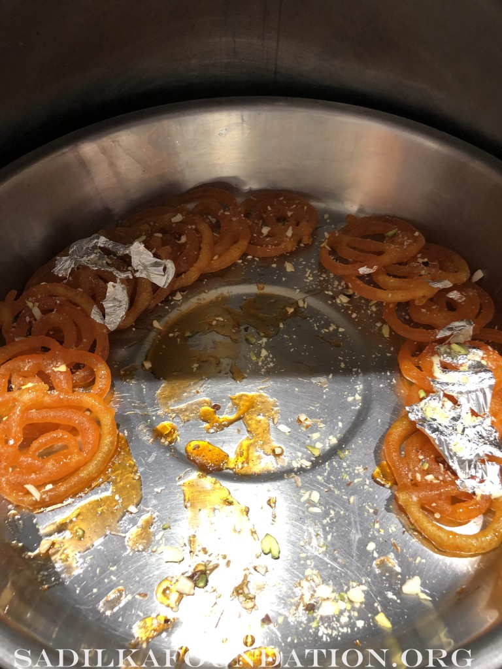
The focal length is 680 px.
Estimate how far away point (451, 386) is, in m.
0.426
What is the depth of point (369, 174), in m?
0.515
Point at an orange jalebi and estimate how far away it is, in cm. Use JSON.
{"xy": [414, 277], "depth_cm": 47.7}
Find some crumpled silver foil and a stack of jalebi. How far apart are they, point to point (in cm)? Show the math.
Crumpled silver foil: pixel (102, 259), depth ≈ 47.4 cm
Stack of jalebi: pixel (193, 242), depth ≈ 49.2 cm
Gap across the image ≈ 6.4 cm
Depth gap = 49.2 − 47.4 = 1.8 cm
Straight-line distance = √(gap across the image² + depth gap²) = √(6.4² + 1.8²) = 6.6 cm
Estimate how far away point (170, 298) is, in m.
0.488
